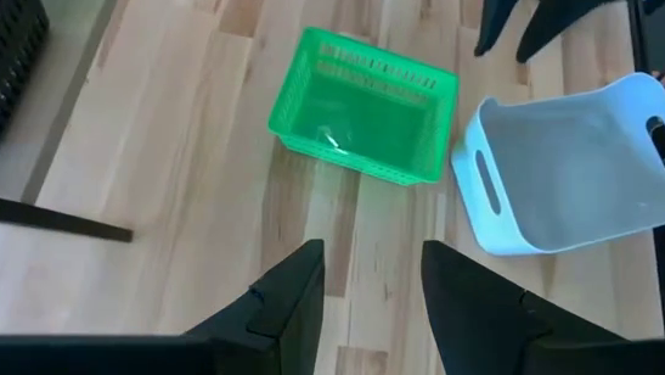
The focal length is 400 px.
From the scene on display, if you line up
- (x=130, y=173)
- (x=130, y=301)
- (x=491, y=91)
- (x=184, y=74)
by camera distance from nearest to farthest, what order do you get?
(x=130, y=301) → (x=130, y=173) → (x=184, y=74) → (x=491, y=91)

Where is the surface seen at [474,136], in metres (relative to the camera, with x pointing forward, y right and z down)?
(0.342, 0.125, -0.044)

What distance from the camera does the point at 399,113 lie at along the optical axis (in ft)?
1.35

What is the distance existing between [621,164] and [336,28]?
34.5 cm

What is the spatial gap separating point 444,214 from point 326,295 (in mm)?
140

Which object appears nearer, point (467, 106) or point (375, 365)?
point (375, 365)

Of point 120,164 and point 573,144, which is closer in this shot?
point 120,164

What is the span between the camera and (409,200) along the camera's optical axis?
38.9 centimetres

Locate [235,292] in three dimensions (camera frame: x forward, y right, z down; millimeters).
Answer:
(347, -85, 92)

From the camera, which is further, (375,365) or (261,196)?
(261,196)

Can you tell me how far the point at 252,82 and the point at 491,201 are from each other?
0.26 m

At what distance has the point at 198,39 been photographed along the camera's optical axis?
0.41 meters

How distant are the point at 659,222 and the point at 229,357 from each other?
1.348ft

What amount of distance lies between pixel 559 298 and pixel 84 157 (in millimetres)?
471

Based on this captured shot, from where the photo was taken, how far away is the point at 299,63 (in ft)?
1.19

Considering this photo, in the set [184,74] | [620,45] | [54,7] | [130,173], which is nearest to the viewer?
[54,7]

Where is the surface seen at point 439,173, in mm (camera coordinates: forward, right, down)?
(339, 93, -12)

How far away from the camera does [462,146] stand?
374mm

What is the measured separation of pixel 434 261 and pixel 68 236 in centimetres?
35.8

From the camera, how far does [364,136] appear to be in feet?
1.32

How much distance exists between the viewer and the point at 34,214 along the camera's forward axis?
0.712ft

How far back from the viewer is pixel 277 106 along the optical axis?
0.34 meters

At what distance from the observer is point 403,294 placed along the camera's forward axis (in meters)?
0.36
